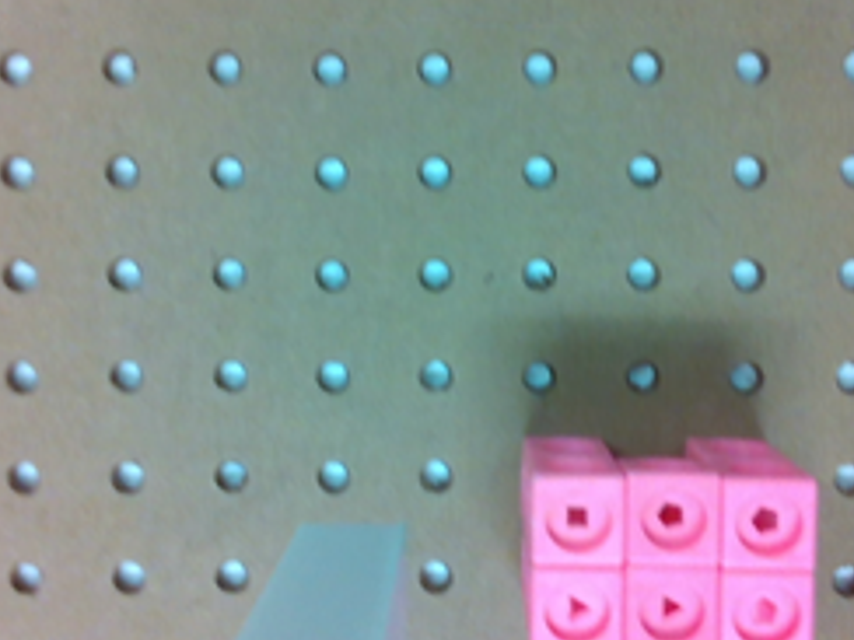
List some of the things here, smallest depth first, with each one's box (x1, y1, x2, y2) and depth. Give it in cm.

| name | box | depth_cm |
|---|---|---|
| pink plastic cube block | [525, 451, 626, 567] | 22.4 |
| pink plastic cube block | [721, 458, 819, 570] | 22.4 |
| pink plastic cube block | [620, 458, 721, 567] | 22.5 |
| pink plastic cube block | [522, 437, 609, 518] | 25.3 |

